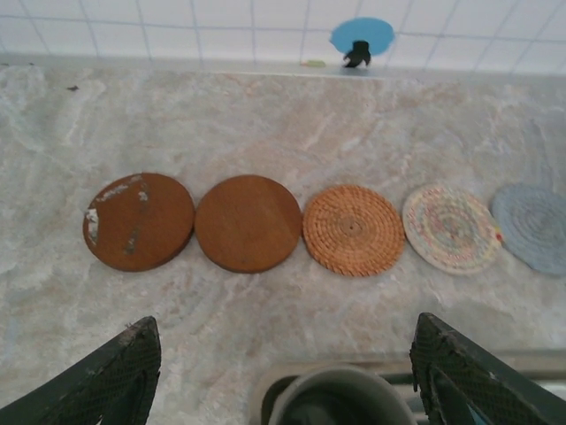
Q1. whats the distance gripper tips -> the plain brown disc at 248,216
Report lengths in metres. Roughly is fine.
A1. Around 0.26 metres to the plain brown disc at 248,216.

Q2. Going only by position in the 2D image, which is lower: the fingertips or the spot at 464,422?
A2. The spot at 464,422 is lower in the 2D image.

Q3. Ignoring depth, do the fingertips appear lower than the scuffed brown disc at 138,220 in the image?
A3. Yes.

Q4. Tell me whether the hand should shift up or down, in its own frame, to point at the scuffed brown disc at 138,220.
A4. For pointing at the scuffed brown disc at 138,220, the required vertical shift in the gripper frame is down.

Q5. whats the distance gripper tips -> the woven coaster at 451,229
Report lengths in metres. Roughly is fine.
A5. Around 0.32 metres to the woven coaster at 451,229.

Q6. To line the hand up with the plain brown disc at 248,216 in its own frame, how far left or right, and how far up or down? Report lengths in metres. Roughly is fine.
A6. To center the plain brown disc at 248,216 on the tool axis, the gripper moves 0.04 metres to the left and 0.09 metres down.

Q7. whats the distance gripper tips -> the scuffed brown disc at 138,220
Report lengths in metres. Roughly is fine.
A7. Around 0.29 metres to the scuffed brown disc at 138,220.

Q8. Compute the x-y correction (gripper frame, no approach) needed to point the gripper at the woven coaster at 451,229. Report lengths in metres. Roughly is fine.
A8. To center the woven coaster at 451,229 on the tool axis, the gripper moves 0.18 metres to the right and 0.11 metres down.

